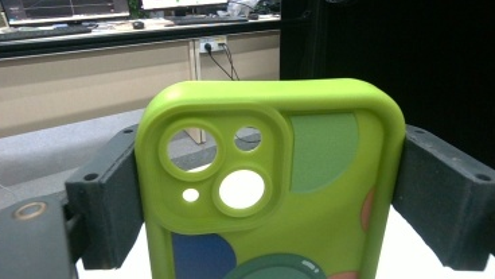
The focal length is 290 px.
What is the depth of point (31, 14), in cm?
151.0
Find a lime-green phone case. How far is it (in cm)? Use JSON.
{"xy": [304, 233], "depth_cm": 8.7}
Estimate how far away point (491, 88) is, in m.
0.910
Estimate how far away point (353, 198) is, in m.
0.086
